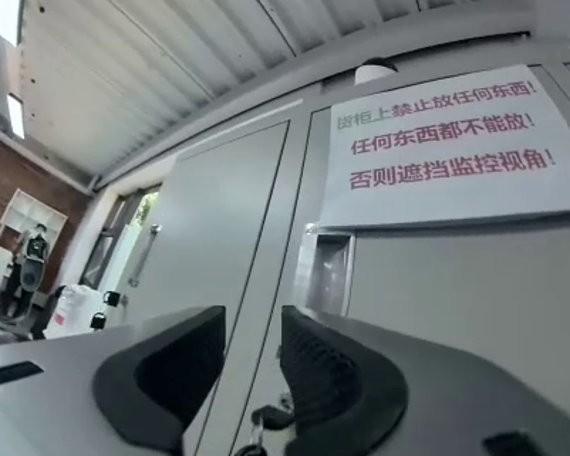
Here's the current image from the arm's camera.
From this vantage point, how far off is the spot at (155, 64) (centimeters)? 112.8 cm
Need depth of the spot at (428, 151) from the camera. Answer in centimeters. 14.5 cm
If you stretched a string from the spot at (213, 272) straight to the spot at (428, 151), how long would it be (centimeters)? 21.3 cm
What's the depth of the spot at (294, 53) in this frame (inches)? 40.8 in
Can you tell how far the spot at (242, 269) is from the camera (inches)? 7.4 in
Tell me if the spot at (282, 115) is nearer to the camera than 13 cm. no
